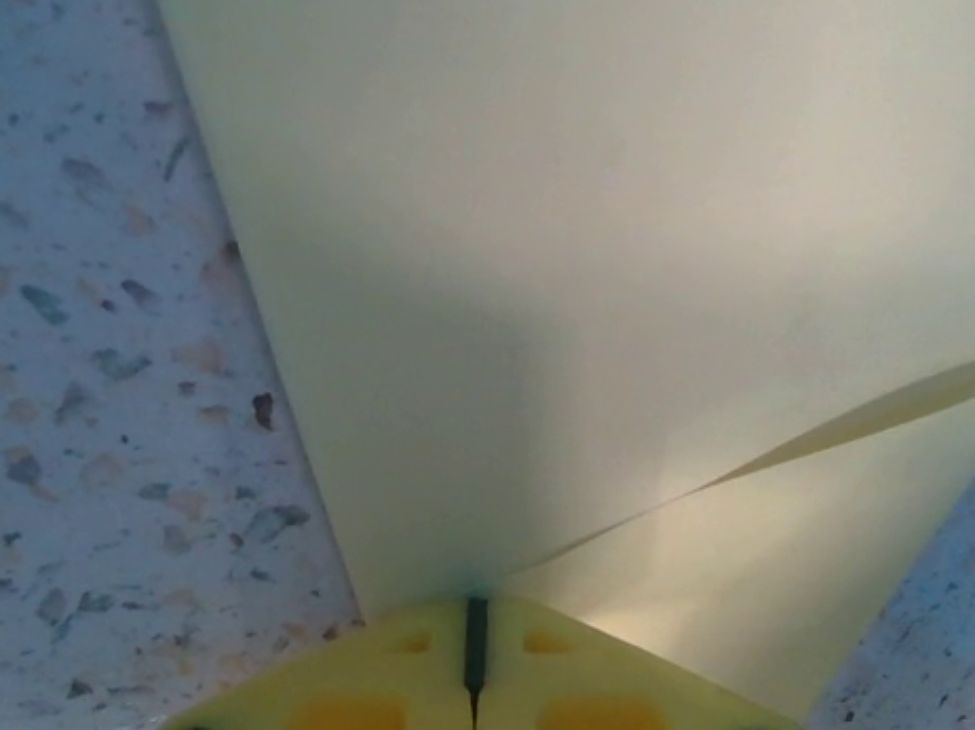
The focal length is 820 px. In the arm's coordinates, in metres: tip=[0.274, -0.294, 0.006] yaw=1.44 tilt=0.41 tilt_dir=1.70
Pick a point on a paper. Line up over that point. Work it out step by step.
Paper: pixel (636, 152)
Spot straight below the gripper: (473, 639)
Error right in the image: about 0.016 m
Error up in the image: about 0.054 m
Image right, in the arm's axes = (cos(yaw), sin(yaw)) = (cos(1.44), sin(1.44)) = (0.130, 0.991)
Image up, in the arm's axes = (-sin(yaw), cos(yaw)) = (-0.991, 0.130)
Move = error right * image right + error up * image up = 0.016 * (0.130, 0.991) + 0.054 * (-0.991, 0.130) = (-0.051, 0.023) m
Goal = tip + move = (0.274, -0.294) + (-0.051, 0.023) = (0.223, -0.271) m
Distance to move = sqrt((-0.051)^2 + 0.023^2) = 0.056 m
Already lined up (within 0.02 m)? 0.056 >= 0.02, so no
